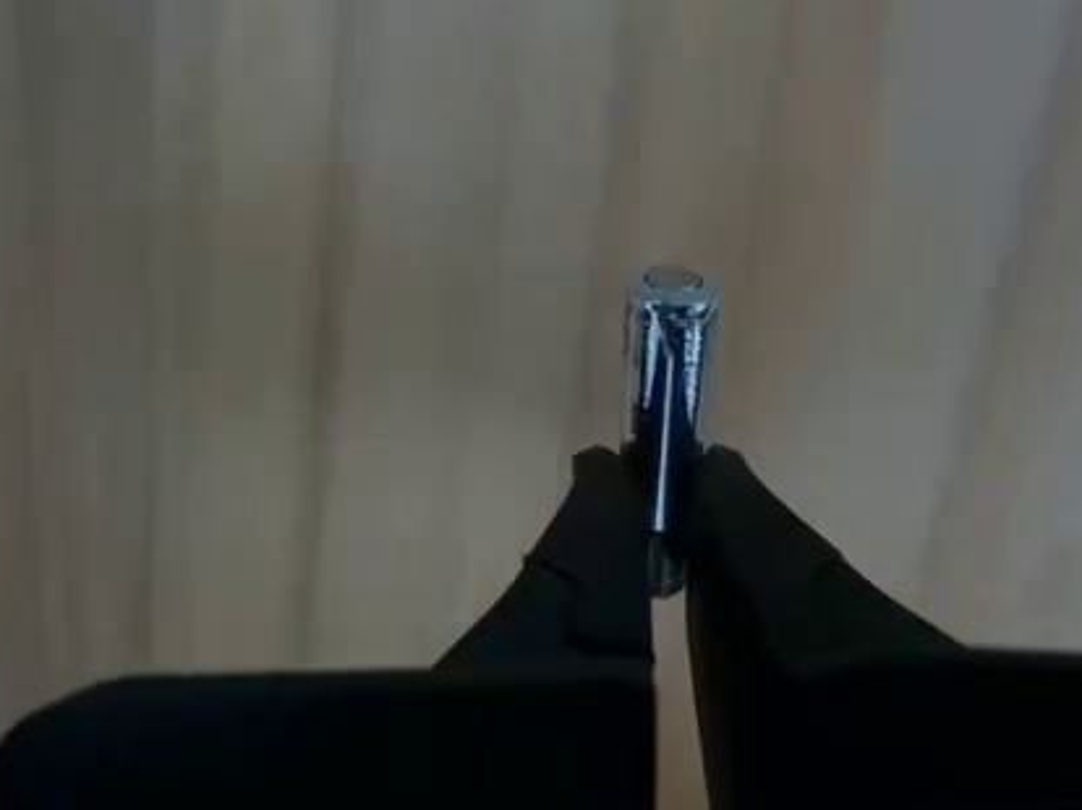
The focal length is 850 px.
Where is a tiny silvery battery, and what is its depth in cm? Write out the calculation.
Position in the image: (670, 296)
Edge pixels: (663, 597), (674, 268)
Size in the image = sqrt((674 - 663)^2 + (597 - 268)^2) = 329 px
Real size: about 3.5 cm
Distance from the camera = focal length * real size / size in the image = 850 * 3.5 / 329 = 9.0 cm
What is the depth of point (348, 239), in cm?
11.5
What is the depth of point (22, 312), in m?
0.117
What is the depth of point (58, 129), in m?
0.109
